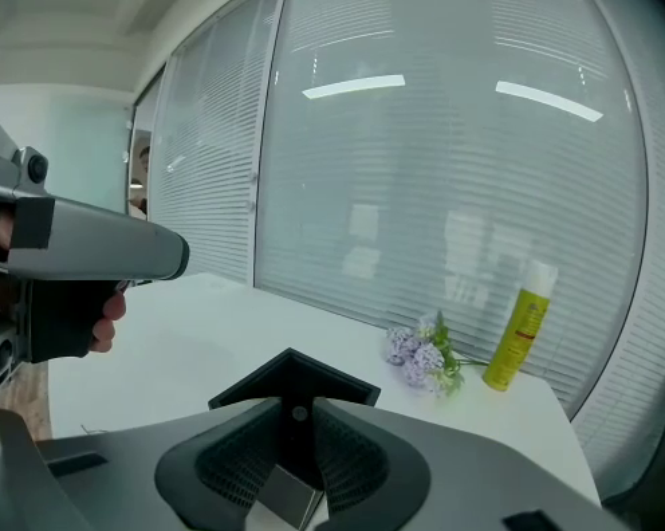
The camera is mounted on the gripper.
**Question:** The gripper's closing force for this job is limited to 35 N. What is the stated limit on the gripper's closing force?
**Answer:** 35 N

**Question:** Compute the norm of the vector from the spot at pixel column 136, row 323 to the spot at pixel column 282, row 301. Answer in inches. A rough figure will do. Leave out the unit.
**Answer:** 16

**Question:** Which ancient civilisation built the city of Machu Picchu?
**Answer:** The Inca civilisation

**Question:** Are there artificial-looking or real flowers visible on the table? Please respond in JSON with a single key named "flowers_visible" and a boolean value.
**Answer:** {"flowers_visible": true}

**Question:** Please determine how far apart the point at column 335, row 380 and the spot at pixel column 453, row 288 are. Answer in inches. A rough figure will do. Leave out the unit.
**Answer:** 15

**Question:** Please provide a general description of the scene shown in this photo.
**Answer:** The photo shows an indoor room with a white table standing beside large glass panels that have horizontal blinds. Several objects rest on the table, and a gripper occupies the foreground. A hand holding a grey and black device is visible at the left.

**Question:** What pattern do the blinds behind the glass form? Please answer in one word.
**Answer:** Stripes

